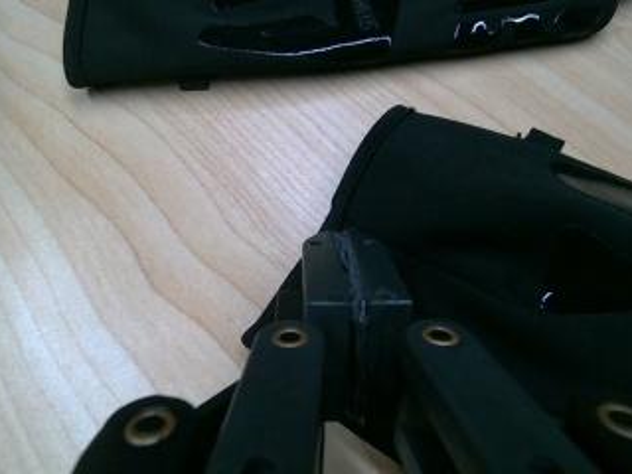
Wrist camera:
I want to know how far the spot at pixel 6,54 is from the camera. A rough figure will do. ~16 cm.
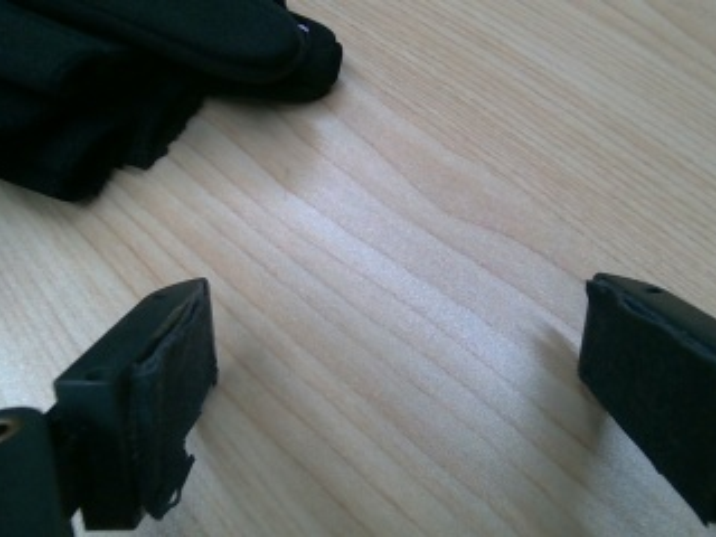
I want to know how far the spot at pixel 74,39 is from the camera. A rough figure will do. ~11 cm.
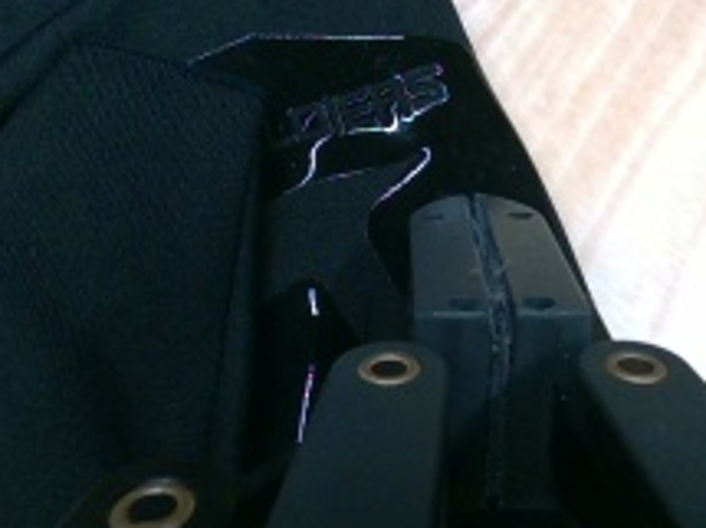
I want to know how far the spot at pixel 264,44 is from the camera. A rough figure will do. ~11 cm.
